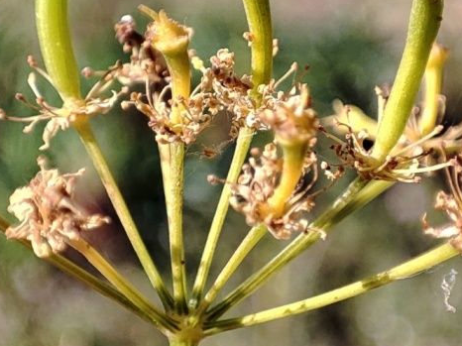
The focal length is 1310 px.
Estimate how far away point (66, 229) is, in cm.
9.1
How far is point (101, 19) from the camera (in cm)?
14.9
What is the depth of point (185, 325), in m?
0.100
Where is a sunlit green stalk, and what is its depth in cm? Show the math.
Position in the image: (339, 291)
Edge pixels: (208, 335), (456, 252)
Size in pixels = sqrt((456 - 208)^2 + (335 - 252)^2) = 262 px
Physical size: about 1.9 cm
Depth = focal length * physical size / size in pixels = 1310 * 1.9 / 262 = 9.5 cm
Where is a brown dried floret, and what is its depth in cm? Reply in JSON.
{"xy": [66, 108], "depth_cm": 10.0}
